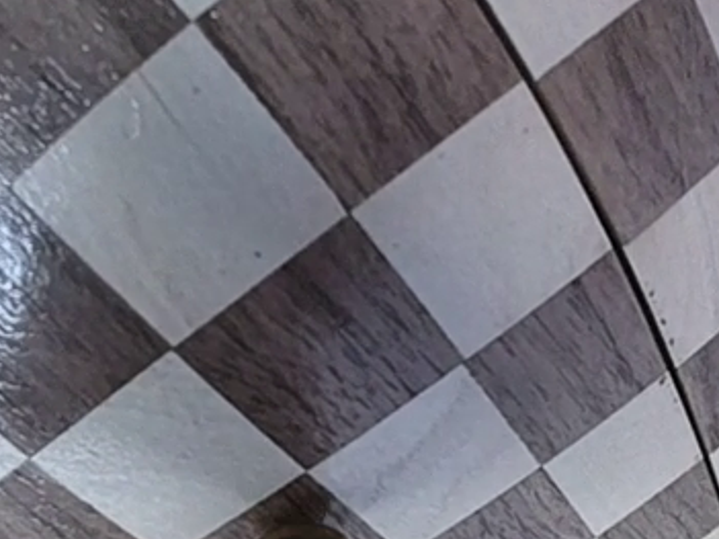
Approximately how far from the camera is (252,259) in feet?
0.286

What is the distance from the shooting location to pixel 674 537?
0.141m

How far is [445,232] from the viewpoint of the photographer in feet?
0.303

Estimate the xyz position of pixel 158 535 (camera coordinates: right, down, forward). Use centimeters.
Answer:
(-3.2, 4.4, 10.4)

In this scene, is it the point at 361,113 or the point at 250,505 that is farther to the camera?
the point at 250,505

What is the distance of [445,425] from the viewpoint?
0.107 meters

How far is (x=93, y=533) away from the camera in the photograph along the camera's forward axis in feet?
0.333

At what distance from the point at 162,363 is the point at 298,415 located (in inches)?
0.84

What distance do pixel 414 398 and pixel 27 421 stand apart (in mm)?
57

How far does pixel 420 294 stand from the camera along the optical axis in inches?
3.76

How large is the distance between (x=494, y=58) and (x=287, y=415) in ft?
0.187

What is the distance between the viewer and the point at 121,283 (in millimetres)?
84

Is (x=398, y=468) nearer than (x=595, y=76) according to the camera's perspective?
No

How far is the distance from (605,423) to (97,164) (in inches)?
3.67

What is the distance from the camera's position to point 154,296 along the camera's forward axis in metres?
0.086

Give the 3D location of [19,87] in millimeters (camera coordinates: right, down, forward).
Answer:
(-38, -21, 71)

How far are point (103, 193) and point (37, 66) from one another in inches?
0.68

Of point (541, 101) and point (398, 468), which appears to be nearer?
point (541, 101)

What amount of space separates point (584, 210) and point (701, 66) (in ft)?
0.093

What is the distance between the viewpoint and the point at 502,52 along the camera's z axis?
0.083 meters

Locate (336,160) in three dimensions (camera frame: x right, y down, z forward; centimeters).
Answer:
(-0.3, -1.3, 8.4)
